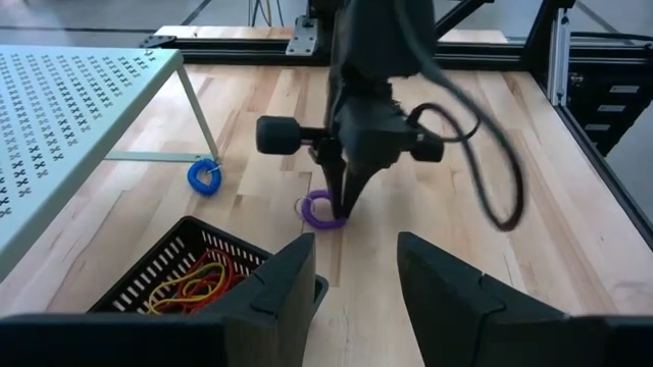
Compute the distance along the gripper's forward axis from the finger tips to the black basket at pixel <194, 238>. 18.1cm
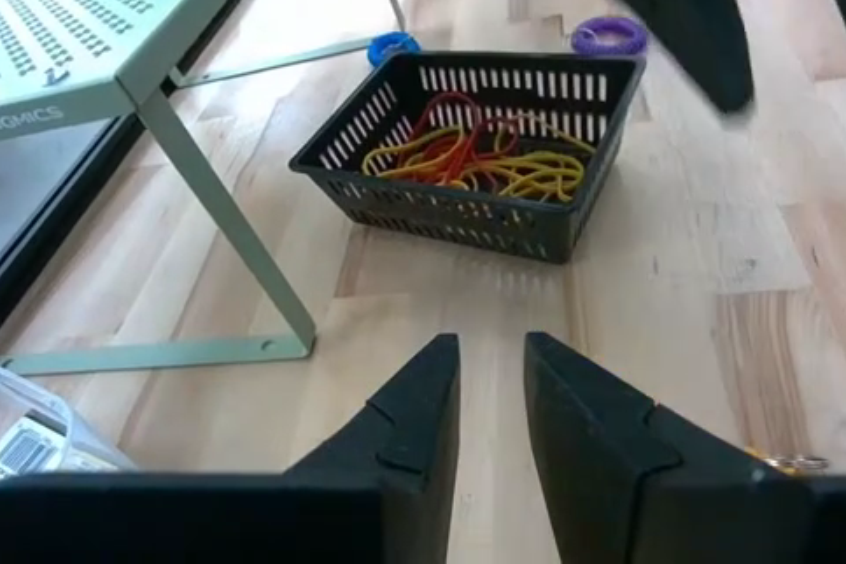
Compute the distance along the gripper's forward axis from the finger tips to the black basket at pixel <573, 90>. 21.5cm
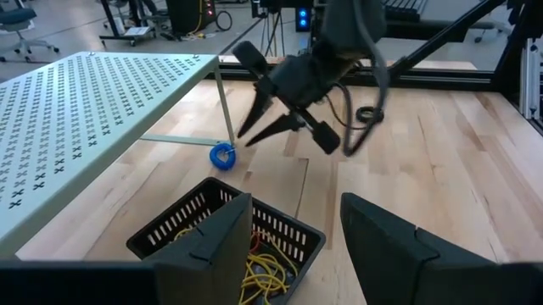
Compute the distance along the gripper's forward axis from the finger tips to the black basket at pixel <300, 241>. 12.4cm
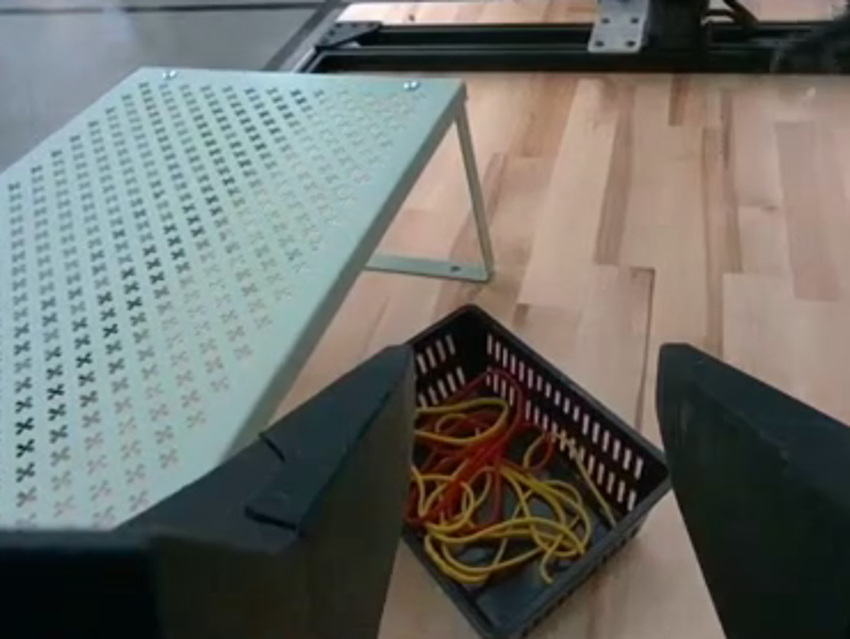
Compute the distance along the gripper's forward axis from the finger tips to the black basket at pixel <469, 345>. 28.7cm
